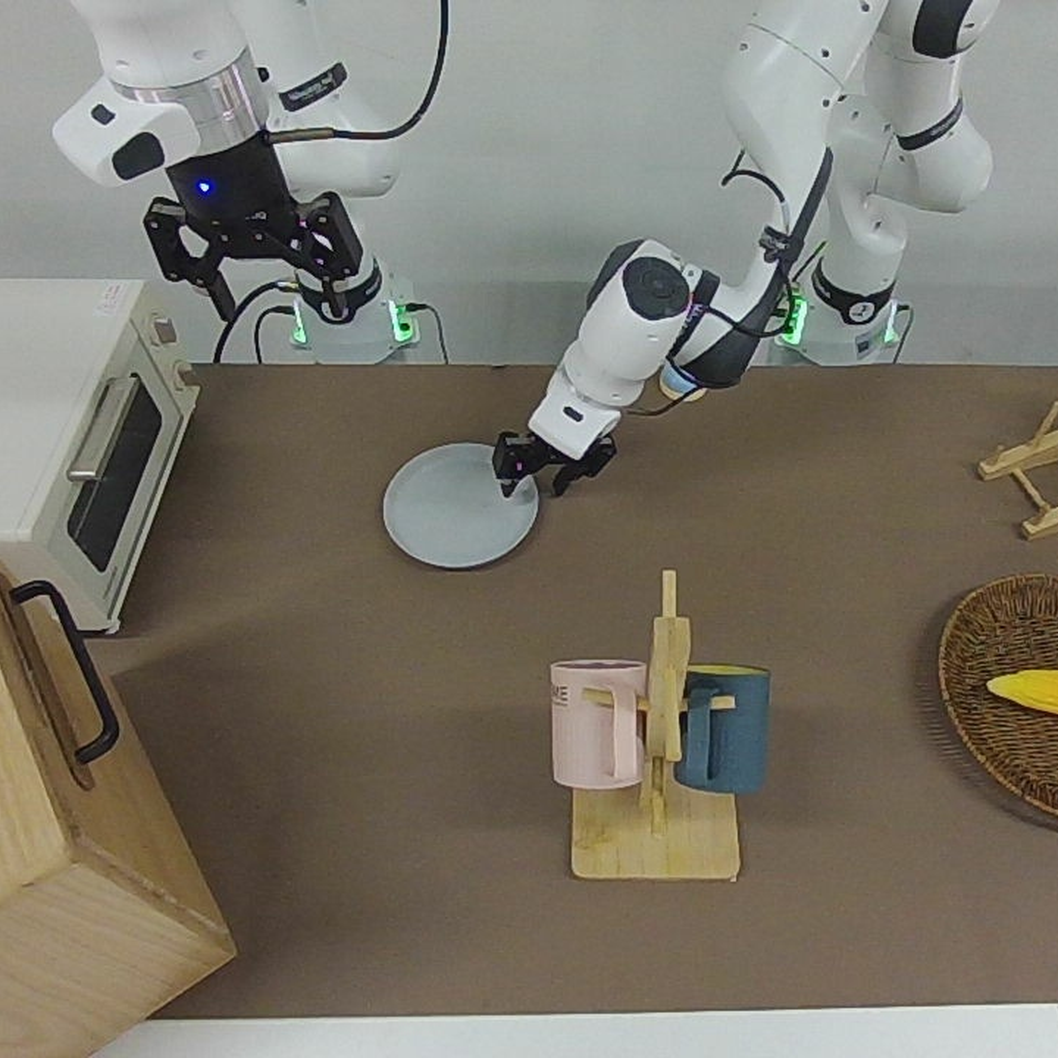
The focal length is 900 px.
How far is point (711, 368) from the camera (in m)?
0.93
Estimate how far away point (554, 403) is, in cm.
91.1
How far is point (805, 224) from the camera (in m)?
0.89
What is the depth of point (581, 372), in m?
0.90
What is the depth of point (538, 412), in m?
0.91
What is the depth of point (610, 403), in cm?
91.7
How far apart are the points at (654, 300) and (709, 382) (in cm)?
14.8
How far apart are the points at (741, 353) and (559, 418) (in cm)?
19.9
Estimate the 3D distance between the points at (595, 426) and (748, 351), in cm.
17.7
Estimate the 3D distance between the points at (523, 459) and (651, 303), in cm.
28.2
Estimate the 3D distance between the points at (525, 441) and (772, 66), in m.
0.45
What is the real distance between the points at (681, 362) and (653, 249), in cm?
11.8
